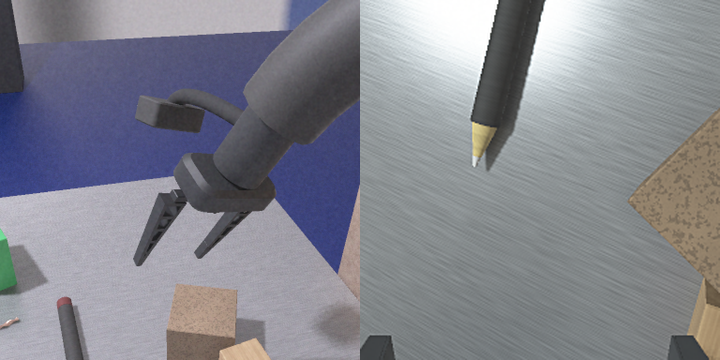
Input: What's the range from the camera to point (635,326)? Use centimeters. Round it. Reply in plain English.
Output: It's 28 centimetres away.
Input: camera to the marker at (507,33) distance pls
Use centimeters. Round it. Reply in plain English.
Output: The depth is 26 centimetres.
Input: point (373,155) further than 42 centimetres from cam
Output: no
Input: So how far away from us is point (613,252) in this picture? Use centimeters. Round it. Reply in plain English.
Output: Around 28 centimetres.
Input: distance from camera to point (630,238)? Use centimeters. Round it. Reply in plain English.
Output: It's about 27 centimetres away.
